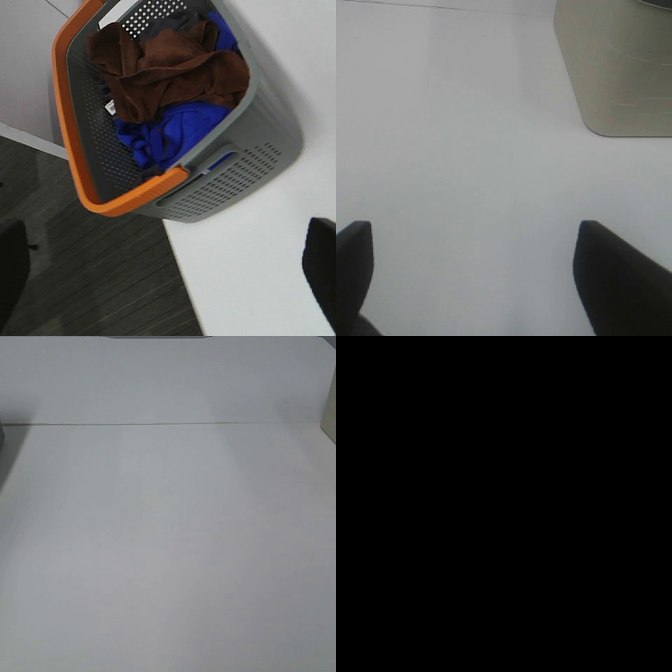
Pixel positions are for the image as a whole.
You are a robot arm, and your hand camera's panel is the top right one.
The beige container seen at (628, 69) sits 32.8 cm from the gripper's fingertips.
